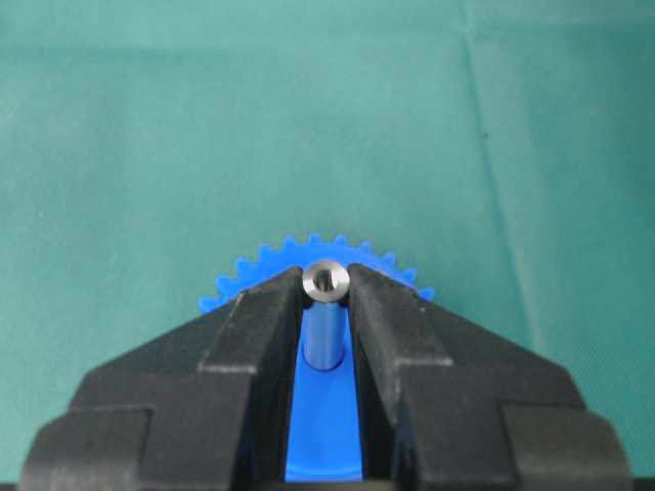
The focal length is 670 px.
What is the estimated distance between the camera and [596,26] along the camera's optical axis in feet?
0.918

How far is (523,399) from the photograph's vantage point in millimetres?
83

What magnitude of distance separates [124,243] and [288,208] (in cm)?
5.9

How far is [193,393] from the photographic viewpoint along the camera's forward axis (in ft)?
0.271

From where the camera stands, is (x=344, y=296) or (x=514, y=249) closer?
(x=344, y=296)

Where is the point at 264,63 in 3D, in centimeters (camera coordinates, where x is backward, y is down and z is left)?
(-26.2, -7.6, 2.3)

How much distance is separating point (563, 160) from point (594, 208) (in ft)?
0.072

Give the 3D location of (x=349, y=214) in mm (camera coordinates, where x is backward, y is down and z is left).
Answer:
(-243, -15, -10)

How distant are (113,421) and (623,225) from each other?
222mm

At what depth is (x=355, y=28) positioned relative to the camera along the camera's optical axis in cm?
27.1

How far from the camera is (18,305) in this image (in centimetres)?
22.5

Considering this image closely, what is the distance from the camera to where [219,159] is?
248 millimetres

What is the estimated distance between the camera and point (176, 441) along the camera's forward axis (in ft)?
0.245

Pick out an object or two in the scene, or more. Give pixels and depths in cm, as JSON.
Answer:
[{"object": "shaft", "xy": [324, 316], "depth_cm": 16.6}]

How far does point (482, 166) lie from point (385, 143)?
0.124 ft

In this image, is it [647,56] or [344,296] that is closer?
[344,296]

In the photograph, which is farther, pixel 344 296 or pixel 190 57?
pixel 190 57

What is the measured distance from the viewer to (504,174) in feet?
0.829
